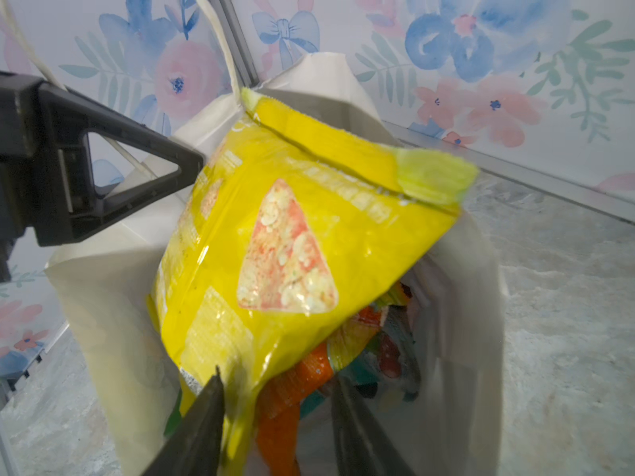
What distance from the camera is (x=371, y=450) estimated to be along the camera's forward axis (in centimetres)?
6.3

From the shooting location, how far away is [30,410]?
357 mm

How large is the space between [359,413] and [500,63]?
0.392 meters

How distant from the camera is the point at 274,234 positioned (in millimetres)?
89

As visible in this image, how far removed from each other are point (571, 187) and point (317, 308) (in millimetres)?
447

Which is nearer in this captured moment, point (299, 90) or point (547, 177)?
point (299, 90)

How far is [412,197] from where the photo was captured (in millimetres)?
74

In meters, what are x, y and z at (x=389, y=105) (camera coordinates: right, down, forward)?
(0.111, -0.199, 0.449)

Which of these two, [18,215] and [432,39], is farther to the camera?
[432,39]

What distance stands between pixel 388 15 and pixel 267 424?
0.424m

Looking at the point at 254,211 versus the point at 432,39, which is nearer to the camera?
the point at 254,211

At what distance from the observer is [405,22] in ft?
1.132

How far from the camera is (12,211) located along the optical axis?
82 mm

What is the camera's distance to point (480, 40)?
0.324 metres

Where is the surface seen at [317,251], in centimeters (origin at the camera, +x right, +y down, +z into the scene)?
(-0.1, 0.4, 7.9)

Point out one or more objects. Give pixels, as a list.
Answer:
- orange packet [289,391]

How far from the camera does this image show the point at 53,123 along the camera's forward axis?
9.6 cm

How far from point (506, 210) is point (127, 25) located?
58.1 cm
